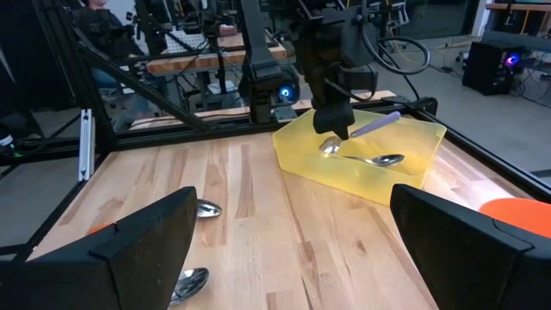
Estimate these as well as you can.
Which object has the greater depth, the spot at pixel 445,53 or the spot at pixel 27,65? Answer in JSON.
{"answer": "spot at pixel 445,53"}
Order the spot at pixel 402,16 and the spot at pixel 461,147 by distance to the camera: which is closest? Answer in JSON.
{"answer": "spot at pixel 461,147"}
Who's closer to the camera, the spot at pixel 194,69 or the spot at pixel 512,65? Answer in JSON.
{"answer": "spot at pixel 194,69"}
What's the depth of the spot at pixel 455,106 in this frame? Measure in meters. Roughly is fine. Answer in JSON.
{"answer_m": 2.8}
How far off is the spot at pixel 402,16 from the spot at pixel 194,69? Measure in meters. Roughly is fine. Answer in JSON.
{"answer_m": 4.7}
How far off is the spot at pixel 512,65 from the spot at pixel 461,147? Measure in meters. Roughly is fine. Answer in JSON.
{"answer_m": 3.2}
